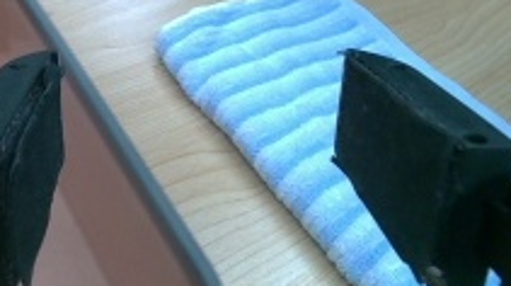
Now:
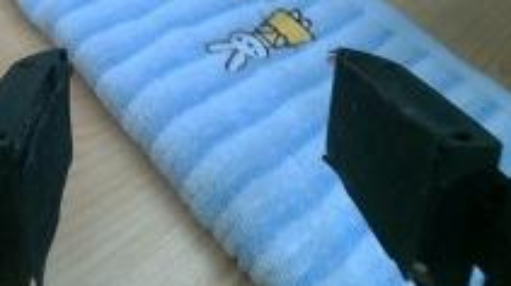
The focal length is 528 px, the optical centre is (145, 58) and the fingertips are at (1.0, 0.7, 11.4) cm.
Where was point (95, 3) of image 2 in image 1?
[248, 90]
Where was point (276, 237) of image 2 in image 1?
[378, 261]
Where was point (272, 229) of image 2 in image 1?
[374, 255]
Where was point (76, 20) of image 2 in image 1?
[234, 103]
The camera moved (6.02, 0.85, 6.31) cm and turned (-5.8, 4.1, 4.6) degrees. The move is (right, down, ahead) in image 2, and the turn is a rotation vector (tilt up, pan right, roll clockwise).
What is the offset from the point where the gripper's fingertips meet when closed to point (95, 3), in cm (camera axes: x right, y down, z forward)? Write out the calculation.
Same point in image 1: (248, 90)
Lens distortion: small
With the camera's turn undone = (248, 90) rotated by (5.8, -4.1, -4.6) degrees = (209, 30)
Parallax in x = 209 − 95 = 114 px
Pixels from centre = 209 − 145 = 64 px
Depth = (focal length × move right − pixels from centre × move ahead) ÷ parallax = (528 × 6.02 − 64 × 6.31) ÷ 114 = (3178.56 − 403.84) ÷ 114 = 2774.72 ÷ 114 = 24.3 cm
Right of the camera = (x − centre x) × depth ÷ focal length = (95 − 145) × 24.3 ÷ 528 = -2.3 cm
Down from the camera = (y − centre y) × depth ÷ focal length = (3 − 58) × 24.3 ÷ 528 = -2.5 cm
From the fingertips = (right, down, depth) − fingertips = (-2.3, -2.5, 24.3) − (1.0, 0.7, 11.4) = (-3.3, -3.2, 12.9) cm
Between the fingers? no
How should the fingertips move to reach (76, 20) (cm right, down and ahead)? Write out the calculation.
Same point in image 1: (234, 103)
Lens distortion: small
With the camera's turn undone = (234, 103) rotated by (5.8, -4.1, -4.6) degrees = (196, 44)
Parallax in x = 196 − 76 = 120 px
Pixels from centre = 196 − 145 = 51 px
Depth = (focal length × move right − pixels from centre × move ahead) ÷ parallax = (528 × 6.02 − 51 × 6.31) ÷ 120 = (3178.56 − 321.81) ÷ 120 = 2856.75 ÷ 120 = 23.8 cm
Right of the camera = (x − centre x) × depth ÷ focal length = (76 − 145) × 23.8 ÷ 528 = -3.1 cm
Down from the camera = (y − centre y) × depth ÷ focal length = (20 − 58) × 23.8 ÷ 528 = -1.7 cm
From the fingertips = (right, down, depth) − fingertips = (-3.1, -1.7, 23.8) − (1.0, 0.7, 11.4) = (-4.1, -2.4, 12.4) cm
Between the fingers? no
